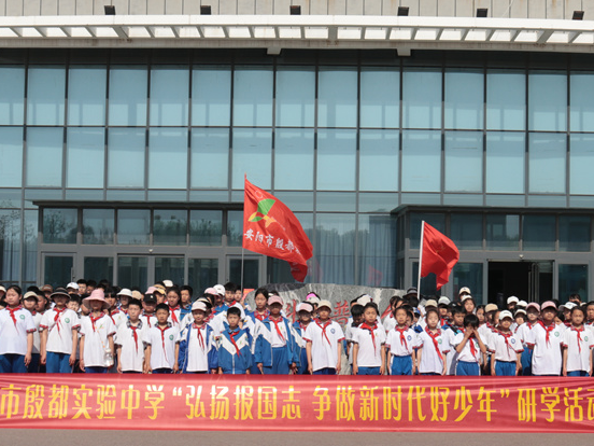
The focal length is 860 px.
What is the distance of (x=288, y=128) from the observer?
75.2 feet

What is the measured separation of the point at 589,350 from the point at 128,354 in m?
6.56

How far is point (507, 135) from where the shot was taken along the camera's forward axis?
22825mm

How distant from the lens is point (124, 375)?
10926 millimetres

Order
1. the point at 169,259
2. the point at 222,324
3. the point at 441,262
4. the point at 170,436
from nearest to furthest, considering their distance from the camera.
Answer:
the point at 170,436
the point at 222,324
the point at 441,262
the point at 169,259

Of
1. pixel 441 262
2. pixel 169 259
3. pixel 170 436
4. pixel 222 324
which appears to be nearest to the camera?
pixel 170 436

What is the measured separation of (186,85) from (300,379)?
1376cm

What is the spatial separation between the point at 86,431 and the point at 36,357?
9.93 ft

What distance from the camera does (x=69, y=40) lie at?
22203 mm

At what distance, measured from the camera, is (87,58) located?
76.3ft

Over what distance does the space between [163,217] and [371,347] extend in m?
11.4

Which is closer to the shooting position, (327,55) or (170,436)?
(170,436)

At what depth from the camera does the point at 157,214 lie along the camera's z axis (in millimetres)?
22408

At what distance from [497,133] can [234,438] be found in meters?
15.0

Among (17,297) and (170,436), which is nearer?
(170,436)

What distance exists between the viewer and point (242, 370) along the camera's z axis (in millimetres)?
12138

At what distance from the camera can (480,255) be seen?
2171cm

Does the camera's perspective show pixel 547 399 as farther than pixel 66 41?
No

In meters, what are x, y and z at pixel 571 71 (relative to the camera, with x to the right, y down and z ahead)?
(7.33, -4.03, 23.00)

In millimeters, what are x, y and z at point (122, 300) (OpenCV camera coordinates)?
(-2708, 1195, 13418)

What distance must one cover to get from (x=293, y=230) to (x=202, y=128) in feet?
23.8

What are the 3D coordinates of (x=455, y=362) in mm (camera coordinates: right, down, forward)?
(2304, 2022, 12419)

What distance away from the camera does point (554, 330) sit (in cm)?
1237
